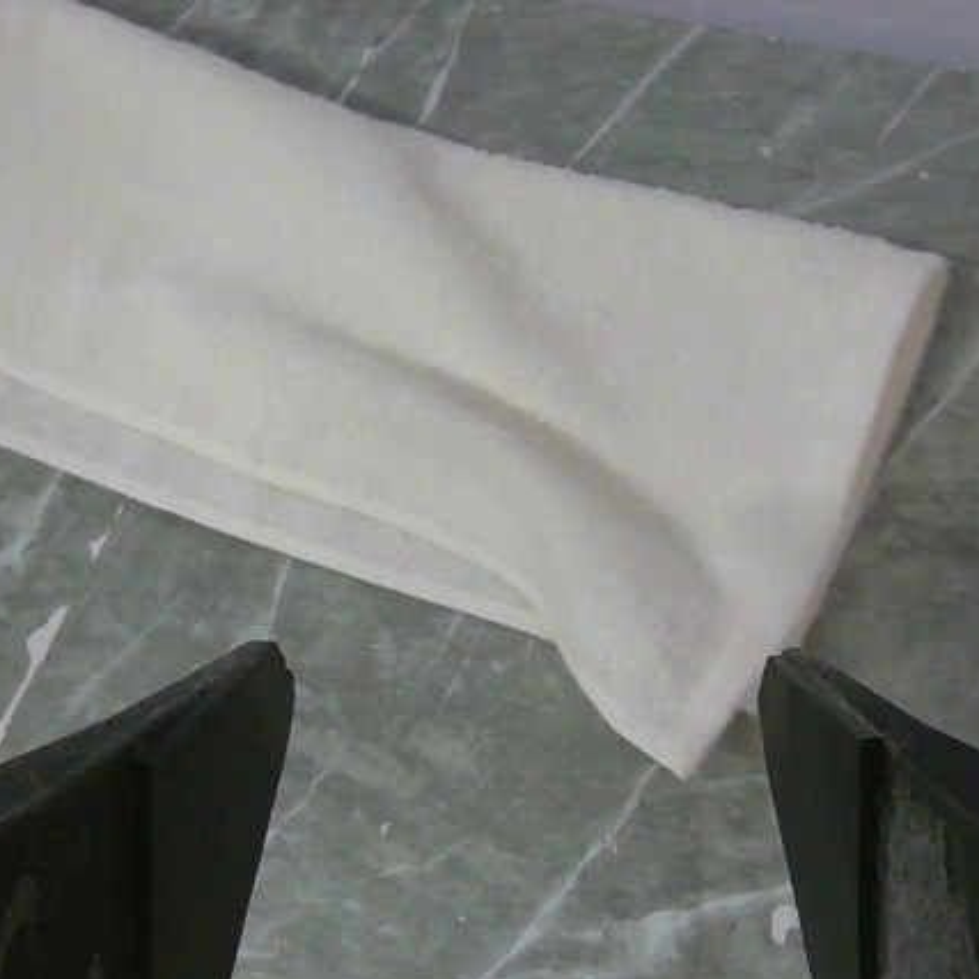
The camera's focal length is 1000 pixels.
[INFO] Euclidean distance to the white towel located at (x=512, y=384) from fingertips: 0.179 m.
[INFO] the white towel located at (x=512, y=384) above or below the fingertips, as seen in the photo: Above.
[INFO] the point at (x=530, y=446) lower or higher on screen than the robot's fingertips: Higher.
